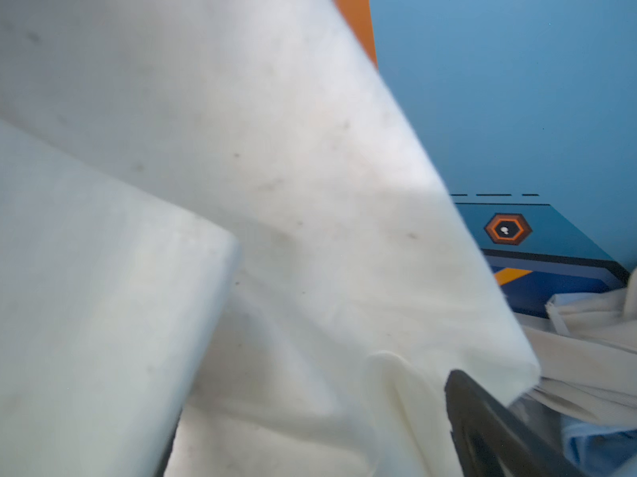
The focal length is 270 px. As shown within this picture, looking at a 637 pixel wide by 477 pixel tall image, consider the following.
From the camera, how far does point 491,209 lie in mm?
331

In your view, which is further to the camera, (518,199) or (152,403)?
(518,199)

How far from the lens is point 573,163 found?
0.885 feet

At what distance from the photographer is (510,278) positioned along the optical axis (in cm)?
36.7

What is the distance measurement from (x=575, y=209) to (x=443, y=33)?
0.222 meters

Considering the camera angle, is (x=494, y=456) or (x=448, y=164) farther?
(x=448, y=164)

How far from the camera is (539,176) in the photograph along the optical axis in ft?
0.949

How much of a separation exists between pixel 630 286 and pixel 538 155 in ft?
0.456

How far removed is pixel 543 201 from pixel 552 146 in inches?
2.34

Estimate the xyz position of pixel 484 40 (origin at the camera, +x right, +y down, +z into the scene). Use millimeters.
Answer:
(156, -175, 251)

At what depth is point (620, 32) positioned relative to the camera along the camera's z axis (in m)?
0.211

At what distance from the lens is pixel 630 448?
0.731 ft

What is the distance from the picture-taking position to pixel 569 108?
0.817 feet

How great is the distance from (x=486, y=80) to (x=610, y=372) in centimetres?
25.0

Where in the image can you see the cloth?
(229, 207)

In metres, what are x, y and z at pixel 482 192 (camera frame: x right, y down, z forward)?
(0.198, -0.052, 0.327)

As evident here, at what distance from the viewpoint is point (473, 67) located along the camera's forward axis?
265 millimetres

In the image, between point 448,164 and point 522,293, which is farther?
point 522,293
